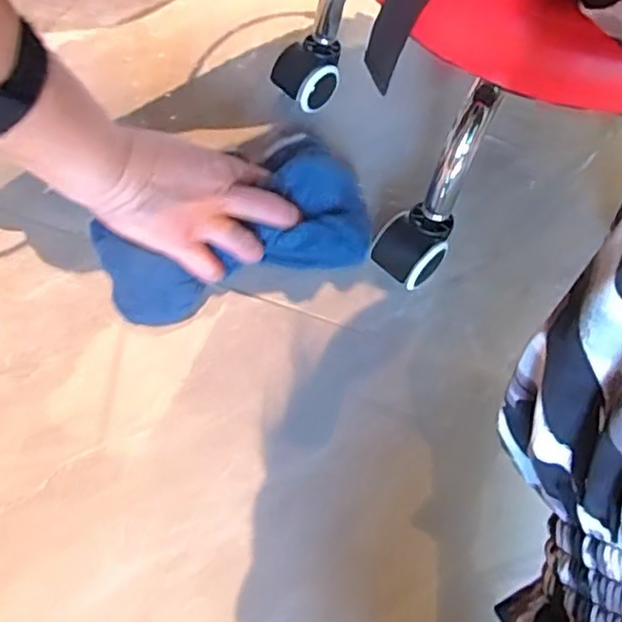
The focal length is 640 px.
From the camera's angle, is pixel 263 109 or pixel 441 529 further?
pixel 263 109

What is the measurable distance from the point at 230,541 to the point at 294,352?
0.141 meters

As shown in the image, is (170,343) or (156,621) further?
(170,343)

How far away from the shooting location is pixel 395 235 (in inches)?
18.77

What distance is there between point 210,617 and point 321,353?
0.627ft

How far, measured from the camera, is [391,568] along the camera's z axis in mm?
403

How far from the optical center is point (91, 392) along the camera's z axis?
1.473 ft

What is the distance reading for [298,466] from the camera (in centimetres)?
43.2

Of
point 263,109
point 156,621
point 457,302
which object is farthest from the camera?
point 263,109

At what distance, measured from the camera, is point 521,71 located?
0.366 meters

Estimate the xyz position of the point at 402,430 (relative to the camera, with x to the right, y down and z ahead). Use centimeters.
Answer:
(6.5, 8.5, 45.0)

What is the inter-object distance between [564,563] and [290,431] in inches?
10.68

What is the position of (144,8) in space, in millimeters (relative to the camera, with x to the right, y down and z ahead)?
(-169, -308, 647)

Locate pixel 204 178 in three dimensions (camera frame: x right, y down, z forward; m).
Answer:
(-0.075, -0.093, 0.446)

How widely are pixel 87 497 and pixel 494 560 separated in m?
0.264

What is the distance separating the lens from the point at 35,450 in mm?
427

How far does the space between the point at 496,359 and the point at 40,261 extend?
360 mm

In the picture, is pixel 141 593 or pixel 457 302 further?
pixel 457 302

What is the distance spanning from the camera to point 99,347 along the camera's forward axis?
46.6cm

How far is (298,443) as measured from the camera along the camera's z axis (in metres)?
0.440

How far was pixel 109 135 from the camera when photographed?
1.346 feet

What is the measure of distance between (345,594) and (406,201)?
12.39 inches

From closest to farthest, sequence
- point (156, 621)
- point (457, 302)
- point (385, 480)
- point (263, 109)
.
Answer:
point (156, 621), point (385, 480), point (457, 302), point (263, 109)
